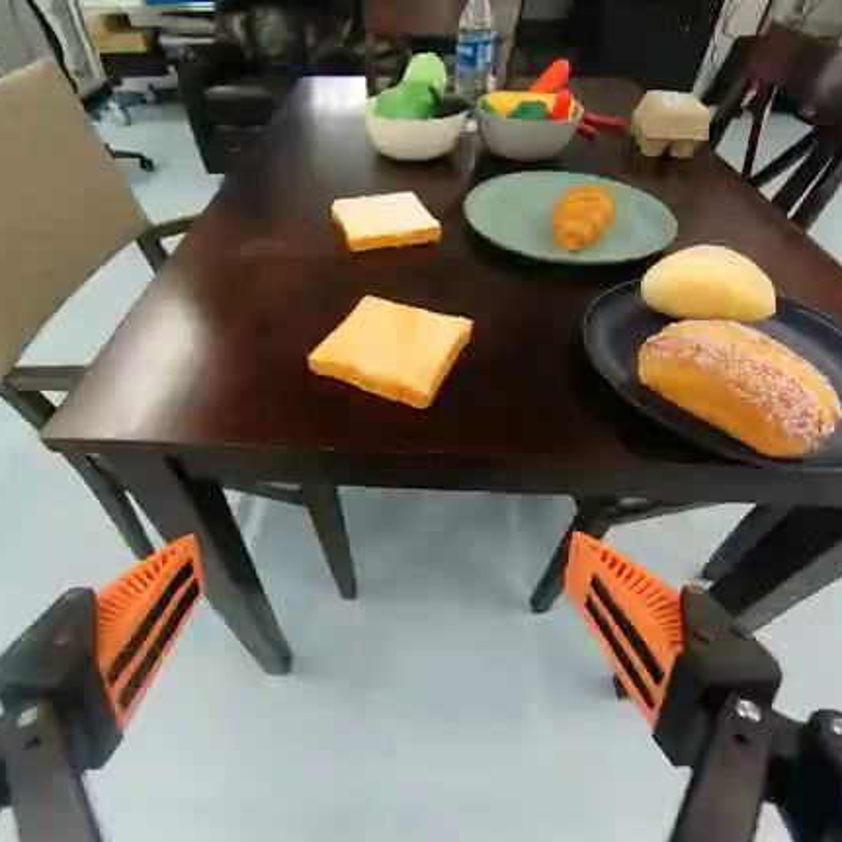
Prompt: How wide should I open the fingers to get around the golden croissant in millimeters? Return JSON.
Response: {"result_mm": 66}

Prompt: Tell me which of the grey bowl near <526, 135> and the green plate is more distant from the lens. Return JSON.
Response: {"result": "grey bowl"}

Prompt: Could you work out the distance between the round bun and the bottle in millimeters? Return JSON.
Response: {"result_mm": 628}

